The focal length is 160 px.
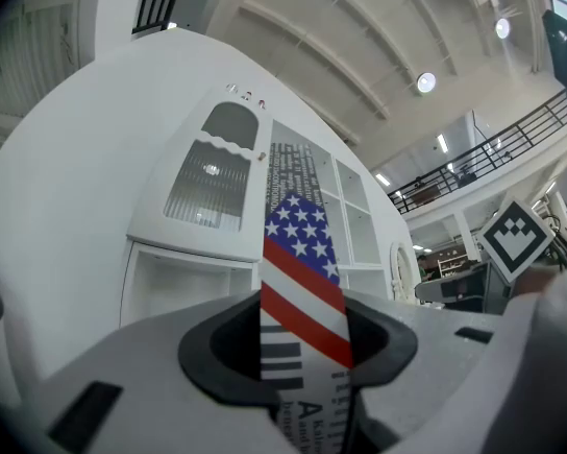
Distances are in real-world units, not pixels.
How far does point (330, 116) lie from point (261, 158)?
5.907 meters

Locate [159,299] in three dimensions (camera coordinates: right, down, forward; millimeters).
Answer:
(-403, 238, 428)

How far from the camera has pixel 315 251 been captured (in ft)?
0.331

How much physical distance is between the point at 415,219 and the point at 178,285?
17.557 feet

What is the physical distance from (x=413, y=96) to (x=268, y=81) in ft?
18.666

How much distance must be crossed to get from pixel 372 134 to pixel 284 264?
7.295m

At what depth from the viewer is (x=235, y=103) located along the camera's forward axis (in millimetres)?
521

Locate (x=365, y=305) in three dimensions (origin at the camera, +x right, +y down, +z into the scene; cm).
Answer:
(4.5, 4.4, 7.7)

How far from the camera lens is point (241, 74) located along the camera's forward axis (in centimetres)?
106.4

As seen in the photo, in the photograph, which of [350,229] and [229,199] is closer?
[229,199]

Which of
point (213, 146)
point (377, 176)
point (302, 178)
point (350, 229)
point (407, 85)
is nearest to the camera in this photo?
point (302, 178)

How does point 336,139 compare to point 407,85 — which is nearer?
point 336,139

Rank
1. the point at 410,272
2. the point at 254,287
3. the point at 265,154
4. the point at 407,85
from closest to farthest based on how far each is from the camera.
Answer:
the point at 254,287, the point at 265,154, the point at 410,272, the point at 407,85

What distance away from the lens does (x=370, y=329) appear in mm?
63

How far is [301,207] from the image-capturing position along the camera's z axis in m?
0.115

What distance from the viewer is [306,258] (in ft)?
0.326

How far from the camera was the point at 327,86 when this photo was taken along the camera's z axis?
3.684 meters

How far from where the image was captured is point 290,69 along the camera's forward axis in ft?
10.559

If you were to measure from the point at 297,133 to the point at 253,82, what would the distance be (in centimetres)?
101.3

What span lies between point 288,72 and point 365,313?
17.925 ft

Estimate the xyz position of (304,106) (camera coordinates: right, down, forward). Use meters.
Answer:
(0.229, -1.411, 1.543)

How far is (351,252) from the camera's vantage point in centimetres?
61.7

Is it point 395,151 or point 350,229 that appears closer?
point 350,229
